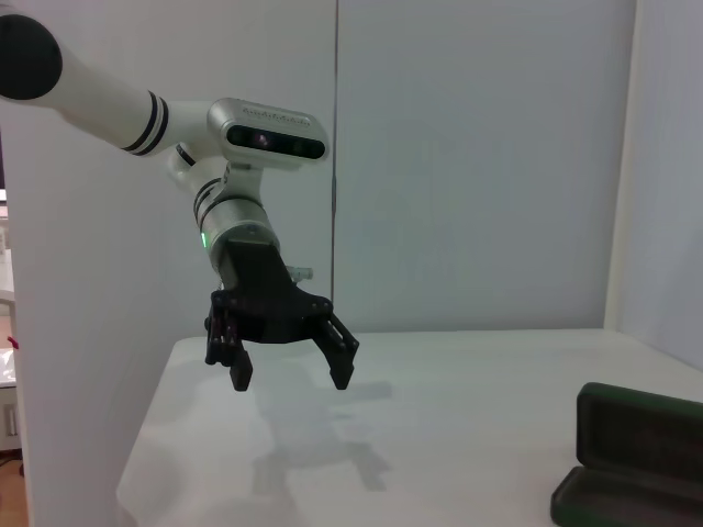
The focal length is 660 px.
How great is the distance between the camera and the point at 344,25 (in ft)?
2.716

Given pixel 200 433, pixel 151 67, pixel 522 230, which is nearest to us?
pixel 200 433

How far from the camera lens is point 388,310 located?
36.53 inches

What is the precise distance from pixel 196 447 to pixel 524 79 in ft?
2.071

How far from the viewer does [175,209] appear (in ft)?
2.739

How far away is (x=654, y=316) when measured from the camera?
89.2 centimetres

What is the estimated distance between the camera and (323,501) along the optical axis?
0.481 m

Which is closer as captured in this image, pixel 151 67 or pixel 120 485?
pixel 120 485

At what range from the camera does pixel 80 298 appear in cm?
83.0

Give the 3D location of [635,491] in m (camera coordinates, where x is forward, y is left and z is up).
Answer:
(0.473, -0.195, -0.159)

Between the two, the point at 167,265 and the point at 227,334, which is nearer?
the point at 227,334

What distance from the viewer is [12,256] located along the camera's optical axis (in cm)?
79.7

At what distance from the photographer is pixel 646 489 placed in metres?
0.475

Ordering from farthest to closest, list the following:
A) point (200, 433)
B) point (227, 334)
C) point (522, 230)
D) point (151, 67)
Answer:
point (522, 230) > point (151, 67) > point (200, 433) > point (227, 334)

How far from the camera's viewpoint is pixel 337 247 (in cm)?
89.3

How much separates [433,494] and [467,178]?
512mm

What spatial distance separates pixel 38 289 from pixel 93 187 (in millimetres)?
141

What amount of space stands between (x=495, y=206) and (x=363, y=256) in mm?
199

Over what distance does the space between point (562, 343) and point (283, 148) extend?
1.763 ft

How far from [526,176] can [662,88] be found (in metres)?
0.199

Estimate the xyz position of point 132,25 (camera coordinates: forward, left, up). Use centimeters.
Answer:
(78.2, 26.4, 27.9)

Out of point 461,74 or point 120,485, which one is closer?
point 120,485

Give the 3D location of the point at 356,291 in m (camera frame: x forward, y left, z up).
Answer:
(0.912, 0.004, -0.036)
